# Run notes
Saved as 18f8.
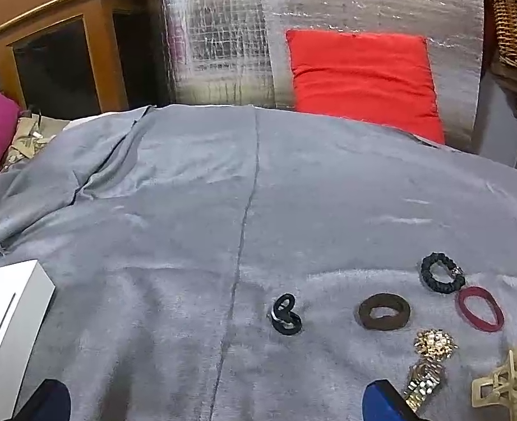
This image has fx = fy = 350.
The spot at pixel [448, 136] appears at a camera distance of 98 centimetres.
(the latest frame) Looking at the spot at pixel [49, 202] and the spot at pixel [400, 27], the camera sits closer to the spot at pixel [49, 202].
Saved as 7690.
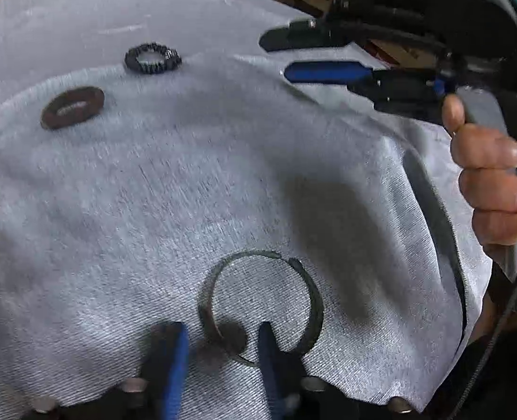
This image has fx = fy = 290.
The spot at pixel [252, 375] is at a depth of 12 centimetres.
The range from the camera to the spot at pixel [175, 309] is 12 centimetres.
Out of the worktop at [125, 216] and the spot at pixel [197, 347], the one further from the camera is the worktop at [125, 216].
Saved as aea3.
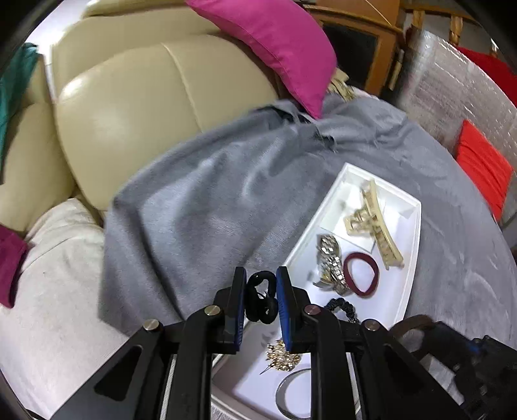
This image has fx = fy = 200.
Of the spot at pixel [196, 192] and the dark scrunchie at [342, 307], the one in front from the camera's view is the dark scrunchie at [342, 307].
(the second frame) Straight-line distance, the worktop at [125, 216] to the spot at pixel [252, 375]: 10 centimetres.
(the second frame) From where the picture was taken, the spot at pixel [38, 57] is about 22 centimetres away.
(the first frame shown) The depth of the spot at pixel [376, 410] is 9 centimetres.
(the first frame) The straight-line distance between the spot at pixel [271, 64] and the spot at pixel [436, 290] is 87 centimetres.
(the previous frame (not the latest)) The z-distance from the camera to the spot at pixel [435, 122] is 17 centimetres.
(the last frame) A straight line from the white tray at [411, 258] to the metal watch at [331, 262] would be 10 centimetres long.
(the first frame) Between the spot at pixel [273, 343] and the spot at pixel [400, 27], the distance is 99 centimetres.
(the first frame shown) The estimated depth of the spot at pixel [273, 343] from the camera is 27 centimetres.
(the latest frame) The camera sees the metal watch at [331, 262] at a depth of 21 centimetres.
